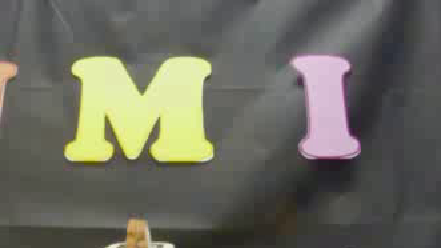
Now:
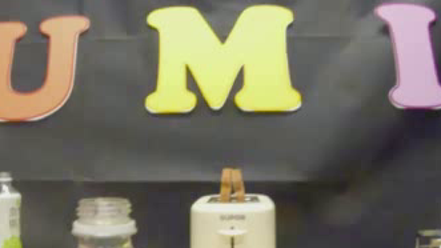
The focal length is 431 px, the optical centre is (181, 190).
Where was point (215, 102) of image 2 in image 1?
[131, 151]
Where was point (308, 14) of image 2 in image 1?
[226, 65]
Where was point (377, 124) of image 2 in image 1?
[287, 174]
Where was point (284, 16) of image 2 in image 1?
[202, 68]
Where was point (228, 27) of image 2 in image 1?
[148, 78]
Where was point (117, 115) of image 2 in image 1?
[38, 162]
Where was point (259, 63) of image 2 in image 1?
[175, 114]
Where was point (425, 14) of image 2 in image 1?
[341, 65]
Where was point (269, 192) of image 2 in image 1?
[175, 240]
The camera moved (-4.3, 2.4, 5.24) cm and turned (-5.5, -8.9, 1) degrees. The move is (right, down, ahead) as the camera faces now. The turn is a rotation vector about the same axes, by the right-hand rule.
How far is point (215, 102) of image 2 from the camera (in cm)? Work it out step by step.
In image 1: (131, 151)
Lens distortion: too large to triangulate
Estimated depth ≈ 89.1 cm
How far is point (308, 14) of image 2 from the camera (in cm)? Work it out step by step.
In image 1: (226, 65)
Lens distortion: too large to triangulate
Estimated depth ≈ 86.5 cm
